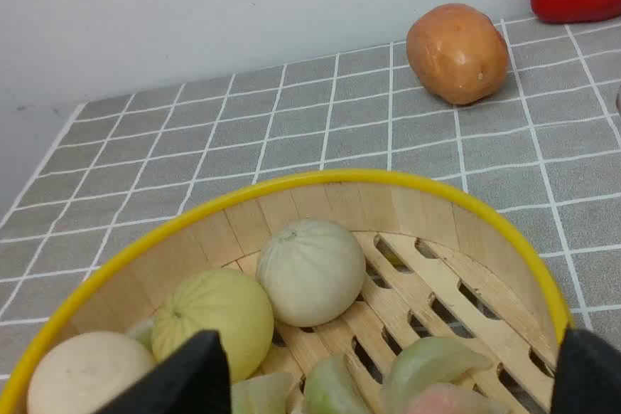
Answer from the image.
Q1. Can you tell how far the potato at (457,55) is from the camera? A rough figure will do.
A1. I'd estimate 42 cm.

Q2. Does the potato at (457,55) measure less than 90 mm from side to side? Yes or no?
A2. yes

